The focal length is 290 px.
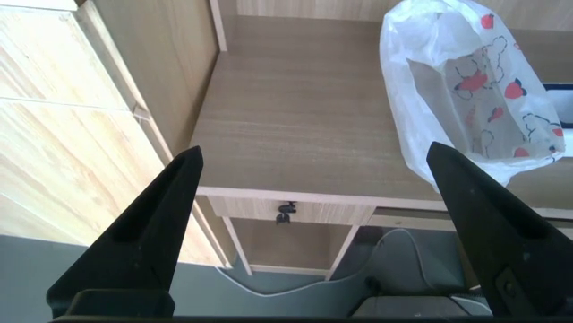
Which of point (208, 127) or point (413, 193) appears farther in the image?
point (208, 127)

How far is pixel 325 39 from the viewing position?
63.2cm

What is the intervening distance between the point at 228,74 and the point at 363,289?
819 millimetres

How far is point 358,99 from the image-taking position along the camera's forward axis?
53.4cm

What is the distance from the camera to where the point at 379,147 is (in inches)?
18.58

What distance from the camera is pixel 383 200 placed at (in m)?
0.420

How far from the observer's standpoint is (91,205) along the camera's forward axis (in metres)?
0.646

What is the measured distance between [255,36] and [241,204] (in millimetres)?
372

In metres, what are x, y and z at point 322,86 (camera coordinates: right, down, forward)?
(0.070, -0.148, 0.550)

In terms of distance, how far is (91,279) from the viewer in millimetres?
70

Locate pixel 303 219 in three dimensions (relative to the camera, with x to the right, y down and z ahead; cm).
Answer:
(3.2, 9.7, 53.4)

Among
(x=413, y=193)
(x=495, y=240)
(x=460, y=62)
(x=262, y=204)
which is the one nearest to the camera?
(x=495, y=240)

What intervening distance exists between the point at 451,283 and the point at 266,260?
2.099ft

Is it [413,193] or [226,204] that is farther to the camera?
[226,204]

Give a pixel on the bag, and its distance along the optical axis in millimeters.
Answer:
(466, 85), 520 millimeters

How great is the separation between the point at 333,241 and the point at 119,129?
2.131 ft

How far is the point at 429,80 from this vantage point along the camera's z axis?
0.539 m

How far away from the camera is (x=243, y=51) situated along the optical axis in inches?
23.73
